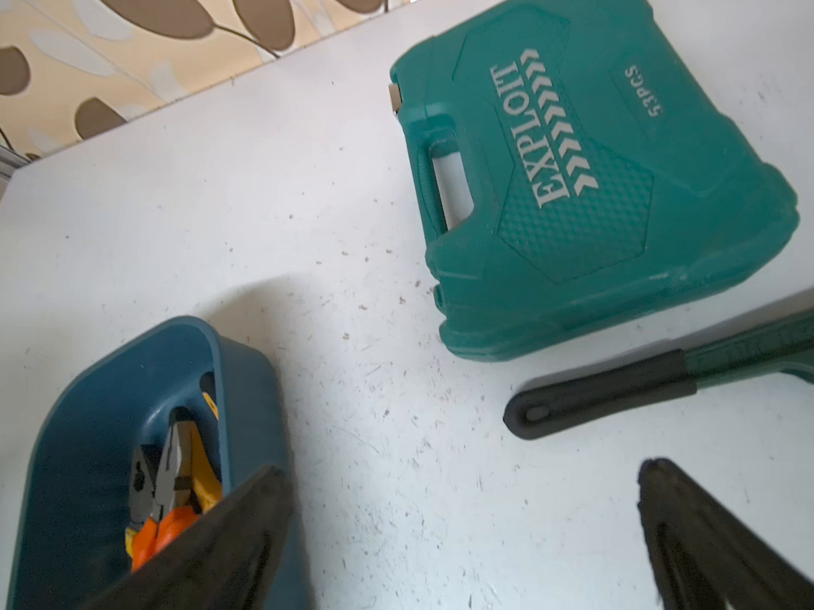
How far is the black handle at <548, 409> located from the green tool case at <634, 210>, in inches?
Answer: 4.6 inches
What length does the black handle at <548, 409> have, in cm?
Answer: That's around 10.5 centimeters.
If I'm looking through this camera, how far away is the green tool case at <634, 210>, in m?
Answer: Roughly 0.197 meters.
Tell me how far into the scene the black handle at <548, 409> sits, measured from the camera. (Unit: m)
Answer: Its depth is about 0.216 meters.
